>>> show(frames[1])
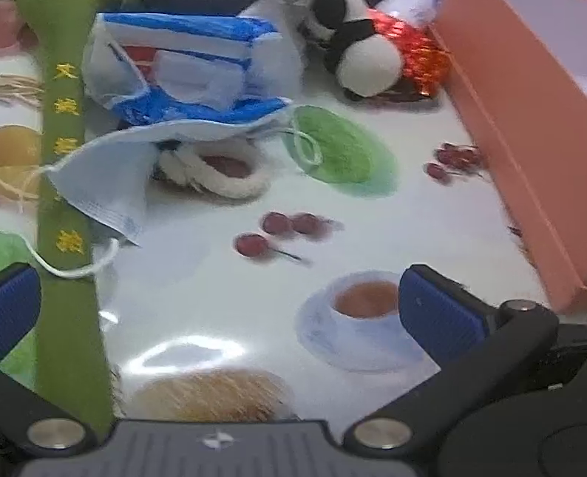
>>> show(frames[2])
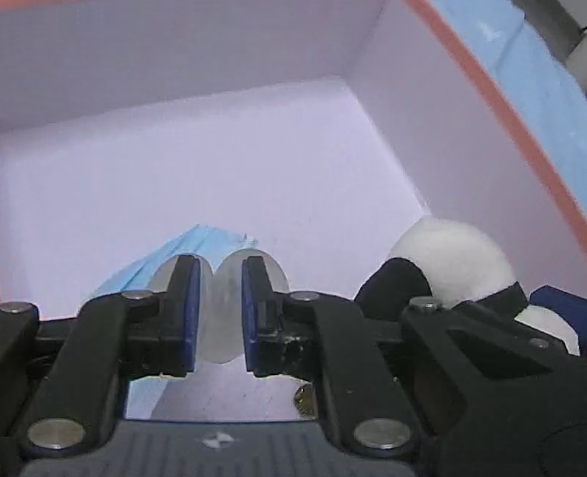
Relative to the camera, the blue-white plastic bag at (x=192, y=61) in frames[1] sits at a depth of 36cm.
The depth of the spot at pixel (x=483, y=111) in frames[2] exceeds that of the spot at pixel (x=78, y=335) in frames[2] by 25cm.
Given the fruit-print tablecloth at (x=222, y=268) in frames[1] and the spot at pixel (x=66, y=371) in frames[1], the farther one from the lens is the fruit-print tablecloth at (x=222, y=268) in frames[1].
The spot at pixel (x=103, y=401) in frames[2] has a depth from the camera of 7cm.
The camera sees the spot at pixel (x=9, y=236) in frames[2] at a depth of 29cm.
